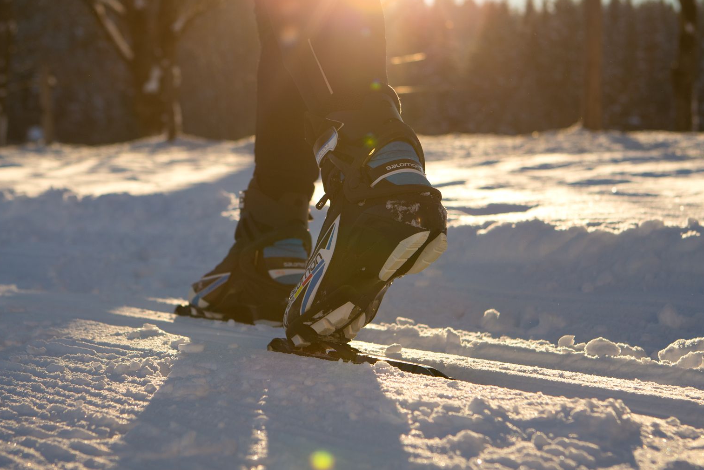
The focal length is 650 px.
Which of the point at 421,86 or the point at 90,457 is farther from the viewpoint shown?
the point at 421,86

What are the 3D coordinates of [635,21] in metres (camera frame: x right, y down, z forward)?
(22.48, -16.92, 51.29)

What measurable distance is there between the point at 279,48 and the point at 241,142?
5.93m

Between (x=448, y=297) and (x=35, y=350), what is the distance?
0.99m

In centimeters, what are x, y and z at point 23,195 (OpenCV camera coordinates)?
(-154, -19, 305)

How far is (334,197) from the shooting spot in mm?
1150

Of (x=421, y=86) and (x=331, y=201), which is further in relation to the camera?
(x=421, y=86)

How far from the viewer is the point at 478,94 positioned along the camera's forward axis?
53230 millimetres

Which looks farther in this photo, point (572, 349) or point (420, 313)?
point (420, 313)

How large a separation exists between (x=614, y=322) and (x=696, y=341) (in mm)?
207

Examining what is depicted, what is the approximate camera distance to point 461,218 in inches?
85.4

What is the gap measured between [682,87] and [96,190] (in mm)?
10574

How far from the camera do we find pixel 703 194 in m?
2.45

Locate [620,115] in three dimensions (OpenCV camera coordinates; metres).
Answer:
(21.38, -9.55, 52.05)

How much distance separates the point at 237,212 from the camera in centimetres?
251

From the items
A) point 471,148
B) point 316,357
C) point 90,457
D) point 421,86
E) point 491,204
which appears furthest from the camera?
point 421,86

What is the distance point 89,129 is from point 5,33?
33065 mm

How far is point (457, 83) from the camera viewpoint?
49787 mm

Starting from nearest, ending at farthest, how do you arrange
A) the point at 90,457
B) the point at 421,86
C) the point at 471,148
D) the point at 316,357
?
the point at 90,457
the point at 316,357
the point at 471,148
the point at 421,86

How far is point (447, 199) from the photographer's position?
2.61 metres

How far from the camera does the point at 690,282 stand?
1.60 meters

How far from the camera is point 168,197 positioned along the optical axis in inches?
112

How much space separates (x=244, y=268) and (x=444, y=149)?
442cm
